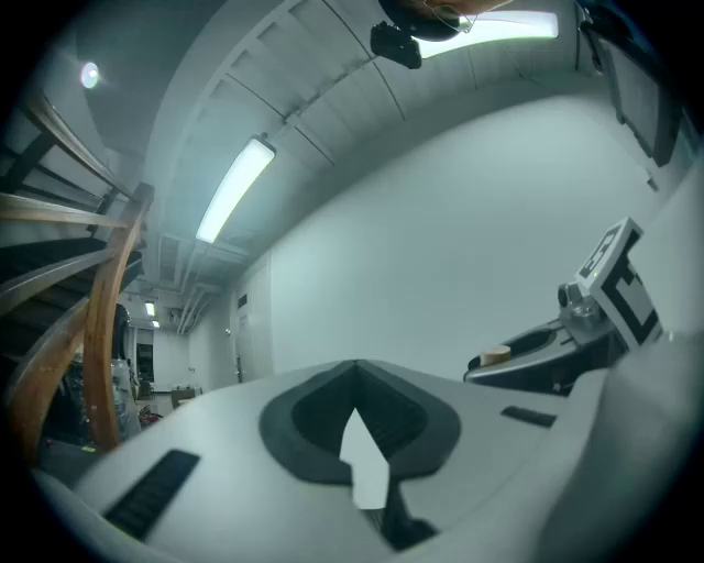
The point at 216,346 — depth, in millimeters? Seen from the camera, the point at 216,346 lies at a depth of 1632 millimeters.
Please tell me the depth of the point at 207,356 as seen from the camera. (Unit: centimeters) Measured from the camera, the point at 207,356 is 180.0 centimeters away.
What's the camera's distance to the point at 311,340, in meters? The distance from the camera to the point at 311,340 is 0.868 meters.
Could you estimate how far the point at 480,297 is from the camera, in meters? From the lens, the point at 480,297 is about 0.515 meters away.
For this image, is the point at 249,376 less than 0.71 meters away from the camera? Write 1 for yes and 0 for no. 0
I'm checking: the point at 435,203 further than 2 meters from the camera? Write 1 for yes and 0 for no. 0
